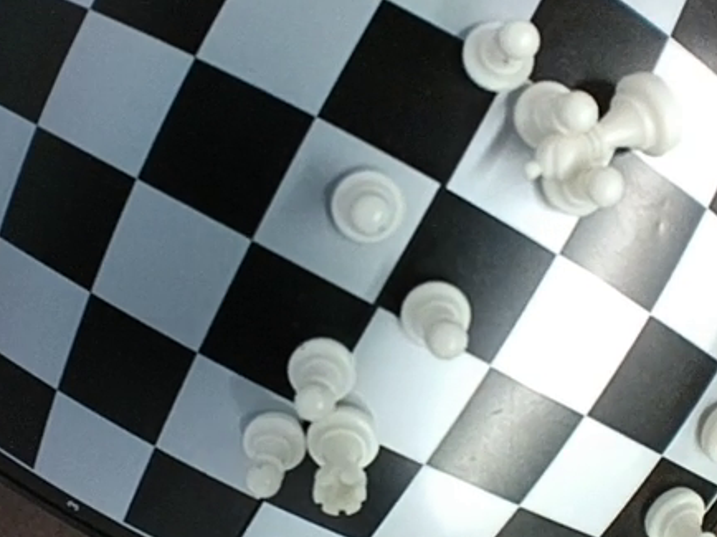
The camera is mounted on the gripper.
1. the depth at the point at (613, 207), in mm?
That's 125 mm.
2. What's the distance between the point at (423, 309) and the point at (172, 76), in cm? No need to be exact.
Close to 8 cm.
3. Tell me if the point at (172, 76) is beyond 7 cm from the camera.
yes
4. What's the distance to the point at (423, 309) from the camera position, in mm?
122 mm, roughly.
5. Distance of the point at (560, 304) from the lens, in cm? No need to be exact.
Roughly 13 cm.
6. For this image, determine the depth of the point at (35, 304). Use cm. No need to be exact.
The point at (35, 304) sits about 13 cm away.
